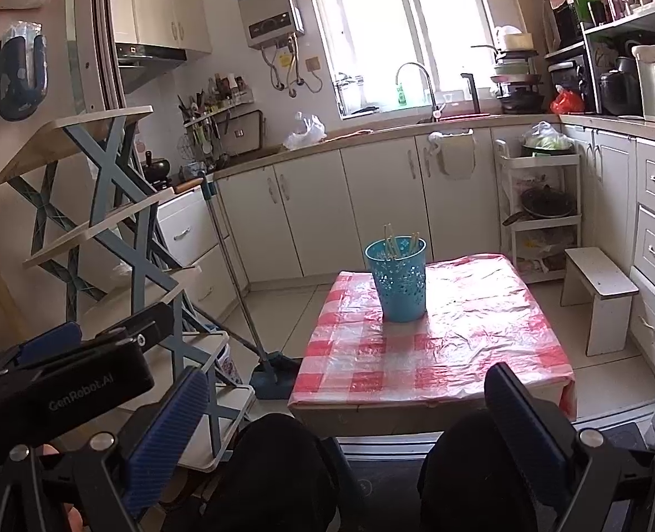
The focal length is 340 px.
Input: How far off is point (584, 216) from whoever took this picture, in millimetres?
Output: 1179 millimetres
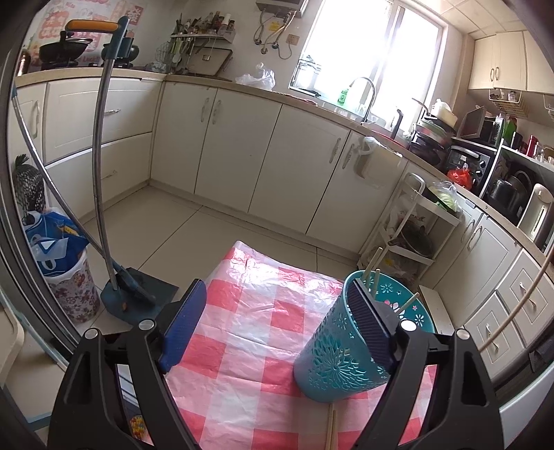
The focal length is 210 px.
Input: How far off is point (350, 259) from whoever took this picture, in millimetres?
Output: 1313 millimetres
